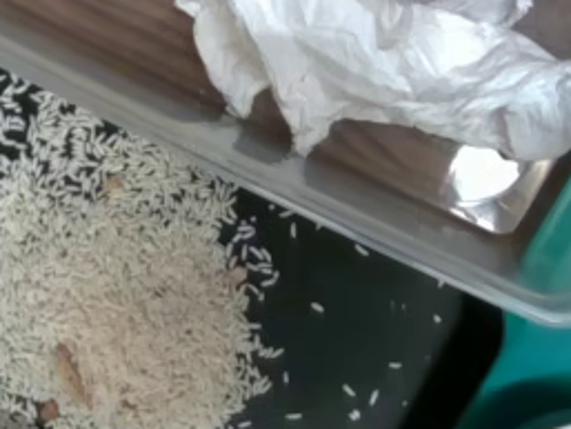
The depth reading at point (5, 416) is 13.0in.
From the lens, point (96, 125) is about 12.3in away.
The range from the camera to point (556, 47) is 11.4in.
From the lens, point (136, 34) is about 12.2in away.
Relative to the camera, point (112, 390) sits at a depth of 12.7in.
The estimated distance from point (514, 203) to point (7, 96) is 8.7in.
